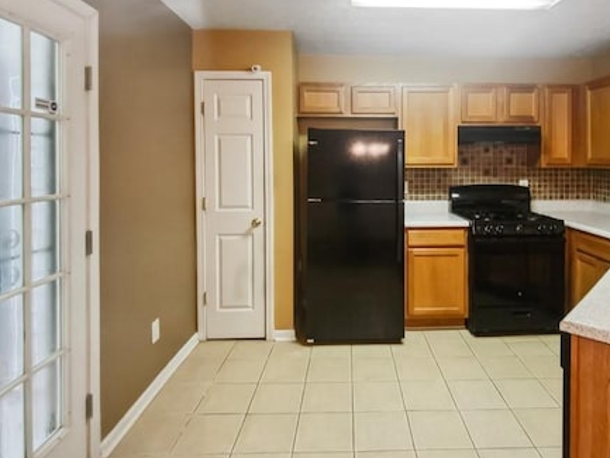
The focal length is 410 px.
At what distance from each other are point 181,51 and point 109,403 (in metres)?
2.20

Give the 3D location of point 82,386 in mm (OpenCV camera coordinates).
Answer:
(-943, 672, 1984)

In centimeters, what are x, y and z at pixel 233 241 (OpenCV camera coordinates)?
(-52, 8, 325)

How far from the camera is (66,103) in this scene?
180 centimetres

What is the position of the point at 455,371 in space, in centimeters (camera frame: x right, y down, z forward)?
(101, 93, 268)

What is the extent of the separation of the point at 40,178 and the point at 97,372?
3.02 feet

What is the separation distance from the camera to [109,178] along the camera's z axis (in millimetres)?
2101

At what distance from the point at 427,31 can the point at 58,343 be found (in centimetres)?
287

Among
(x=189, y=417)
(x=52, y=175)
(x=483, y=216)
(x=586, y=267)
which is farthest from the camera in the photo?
(x=483, y=216)

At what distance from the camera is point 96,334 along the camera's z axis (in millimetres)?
2038

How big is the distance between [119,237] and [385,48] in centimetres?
251

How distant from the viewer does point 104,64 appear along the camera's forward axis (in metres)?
2.01

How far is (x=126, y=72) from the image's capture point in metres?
2.21

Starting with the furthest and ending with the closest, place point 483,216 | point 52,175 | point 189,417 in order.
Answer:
point 483,216 → point 189,417 → point 52,175

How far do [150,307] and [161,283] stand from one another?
0.59 feet

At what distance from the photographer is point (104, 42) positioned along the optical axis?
2009mm

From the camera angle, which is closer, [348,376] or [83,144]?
[83,144]

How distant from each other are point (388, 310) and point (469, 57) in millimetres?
2412

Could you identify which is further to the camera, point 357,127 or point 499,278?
point 357,127

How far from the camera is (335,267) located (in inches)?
122

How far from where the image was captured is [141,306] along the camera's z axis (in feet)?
8.18

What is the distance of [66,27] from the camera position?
175cm

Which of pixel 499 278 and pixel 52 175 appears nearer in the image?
pixel 52 175
